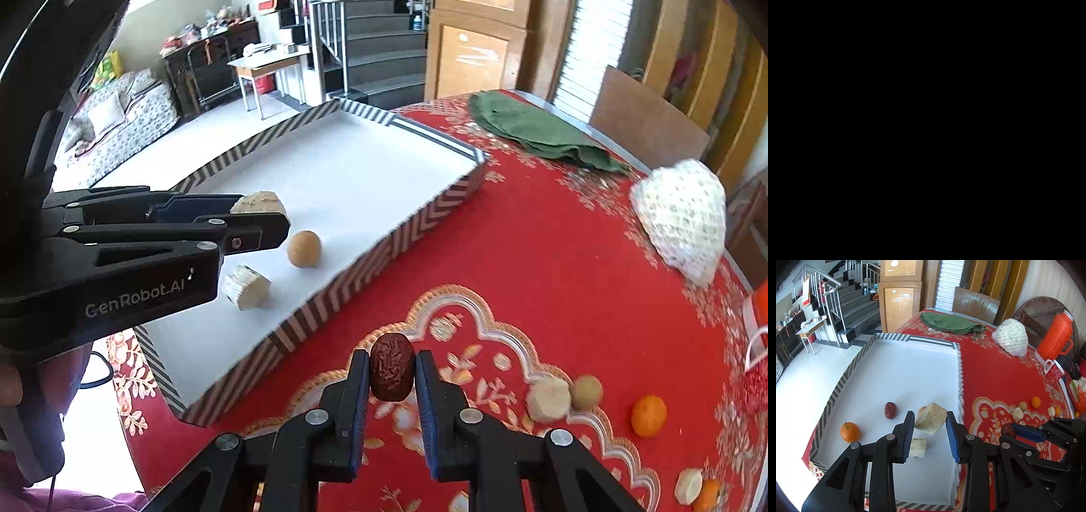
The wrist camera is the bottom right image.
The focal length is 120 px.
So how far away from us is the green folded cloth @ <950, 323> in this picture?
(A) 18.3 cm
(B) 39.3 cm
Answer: (B) 39.3 cm
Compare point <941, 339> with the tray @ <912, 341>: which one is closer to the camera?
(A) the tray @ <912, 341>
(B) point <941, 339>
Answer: (A) the tray @ <912, 341>
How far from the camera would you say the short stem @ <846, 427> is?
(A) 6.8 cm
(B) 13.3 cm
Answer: (B) 13.3 cm
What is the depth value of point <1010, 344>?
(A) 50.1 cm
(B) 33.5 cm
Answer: (B) 33.5 cm
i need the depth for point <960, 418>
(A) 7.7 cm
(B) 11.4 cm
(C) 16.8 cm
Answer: (C) 16.8 cm
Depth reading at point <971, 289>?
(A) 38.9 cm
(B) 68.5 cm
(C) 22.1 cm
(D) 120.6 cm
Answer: (B) 68.5 cm
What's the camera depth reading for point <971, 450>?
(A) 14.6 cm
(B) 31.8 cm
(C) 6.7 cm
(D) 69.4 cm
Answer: (C) 6.7 cm
